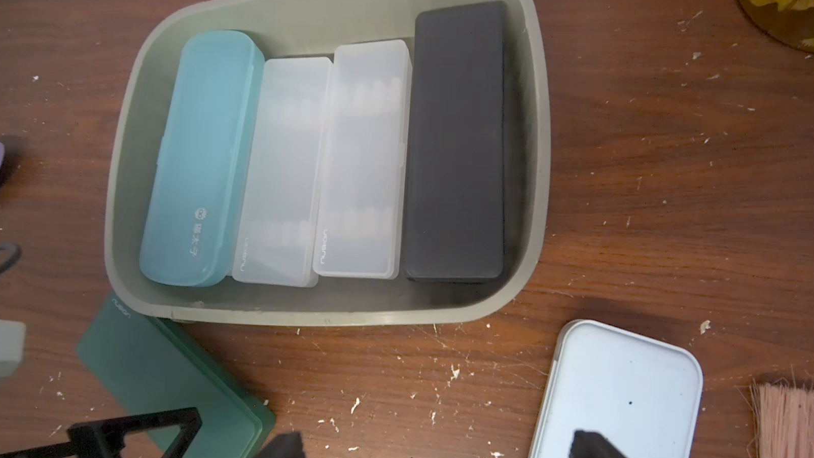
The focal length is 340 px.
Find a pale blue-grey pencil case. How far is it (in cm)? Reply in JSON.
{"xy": [206, 145], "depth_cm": 30.2}
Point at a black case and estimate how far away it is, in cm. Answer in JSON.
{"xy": [453, 191], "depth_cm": 25.3}
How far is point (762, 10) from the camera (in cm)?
27.1
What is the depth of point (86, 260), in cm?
36.6
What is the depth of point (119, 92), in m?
0.399
